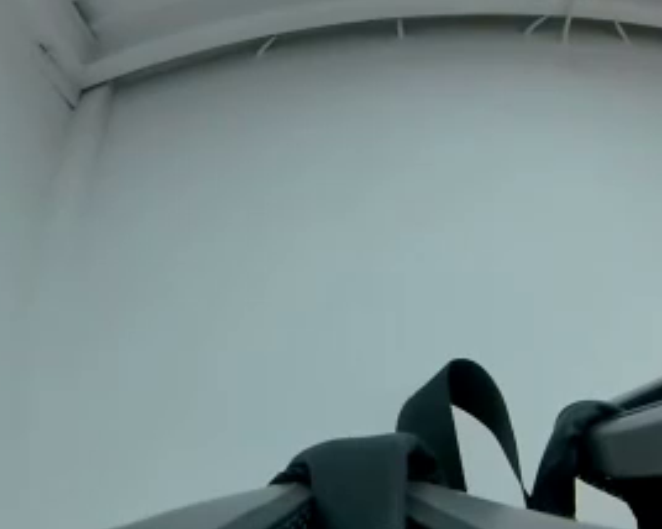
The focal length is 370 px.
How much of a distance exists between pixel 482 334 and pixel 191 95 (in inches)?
59.56

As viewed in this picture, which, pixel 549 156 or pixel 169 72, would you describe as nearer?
pixel 549 156

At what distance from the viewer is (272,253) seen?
113.9cm

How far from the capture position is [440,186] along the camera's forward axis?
1176 mm

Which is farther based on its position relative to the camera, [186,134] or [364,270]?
[186,134]

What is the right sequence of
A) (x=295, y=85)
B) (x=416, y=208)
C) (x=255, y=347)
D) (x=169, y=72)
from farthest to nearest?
(x=169, y=72)
(x=295, y=85)
(x=416, y=208)
(x=255, y=347)

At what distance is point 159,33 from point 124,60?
0.193 m

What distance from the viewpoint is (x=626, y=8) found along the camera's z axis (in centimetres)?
131.9

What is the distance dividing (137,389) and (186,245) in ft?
1.561

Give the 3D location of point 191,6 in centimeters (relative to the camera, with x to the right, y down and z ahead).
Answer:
(-63.4, -117.7, 149.4)

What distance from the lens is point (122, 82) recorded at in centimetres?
168.4

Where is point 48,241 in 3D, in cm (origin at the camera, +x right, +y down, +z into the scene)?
(-104.9, -10.7, 121.9)

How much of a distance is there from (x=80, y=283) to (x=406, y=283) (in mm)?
1089

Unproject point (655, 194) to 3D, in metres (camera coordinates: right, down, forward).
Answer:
(1.158, -0.283, 1.075)

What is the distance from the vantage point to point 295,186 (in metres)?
1.243

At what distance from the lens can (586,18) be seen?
142.9 centimetres

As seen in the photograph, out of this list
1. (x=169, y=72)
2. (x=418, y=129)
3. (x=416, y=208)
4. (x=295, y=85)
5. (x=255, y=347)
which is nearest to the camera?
(x=255, y=347)

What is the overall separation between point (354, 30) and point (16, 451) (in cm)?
210.8

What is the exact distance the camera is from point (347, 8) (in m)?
1.409

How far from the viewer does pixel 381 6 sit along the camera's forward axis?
1404 mm

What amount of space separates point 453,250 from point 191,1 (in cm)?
157.2

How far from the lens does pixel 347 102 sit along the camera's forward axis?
1.398 m

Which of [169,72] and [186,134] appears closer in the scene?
[186,134]
